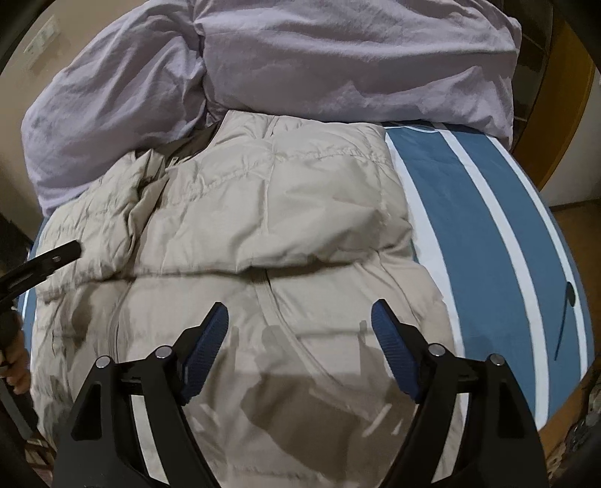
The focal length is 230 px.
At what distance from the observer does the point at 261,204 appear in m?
0.17

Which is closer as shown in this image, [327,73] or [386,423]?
[386,423]

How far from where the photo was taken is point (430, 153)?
0.28 m

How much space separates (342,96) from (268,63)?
115 mm

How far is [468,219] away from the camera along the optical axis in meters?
0.22

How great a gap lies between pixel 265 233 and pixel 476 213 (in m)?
0.25

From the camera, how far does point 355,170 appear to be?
0.597 ft

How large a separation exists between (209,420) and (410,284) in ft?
0.58

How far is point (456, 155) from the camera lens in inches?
10.96

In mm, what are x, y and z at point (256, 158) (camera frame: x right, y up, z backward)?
(-43, 84, -216)

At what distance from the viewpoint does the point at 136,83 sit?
10.17 inches

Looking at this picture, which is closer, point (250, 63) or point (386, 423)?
point (386, 423)

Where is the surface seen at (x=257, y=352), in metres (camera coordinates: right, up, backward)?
(-0.029, -0.075, -0.145)

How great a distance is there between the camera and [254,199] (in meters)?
0.18

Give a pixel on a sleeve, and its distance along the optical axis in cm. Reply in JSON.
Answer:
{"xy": [124, 210], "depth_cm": 17.9}

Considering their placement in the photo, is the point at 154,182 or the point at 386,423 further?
the point at 154,182

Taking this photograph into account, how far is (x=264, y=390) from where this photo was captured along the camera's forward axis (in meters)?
0.13

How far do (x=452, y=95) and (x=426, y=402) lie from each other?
1.318 ft
